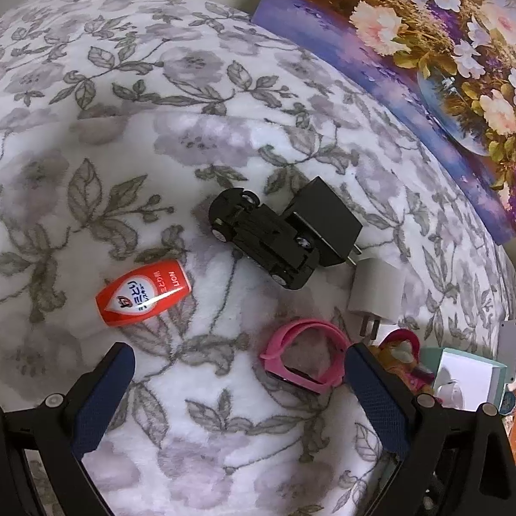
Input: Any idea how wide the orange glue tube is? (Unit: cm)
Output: The orange glue tube: about 2.7 cm.
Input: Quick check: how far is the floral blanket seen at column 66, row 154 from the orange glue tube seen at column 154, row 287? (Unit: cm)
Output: The distance is about 12.5 cm.
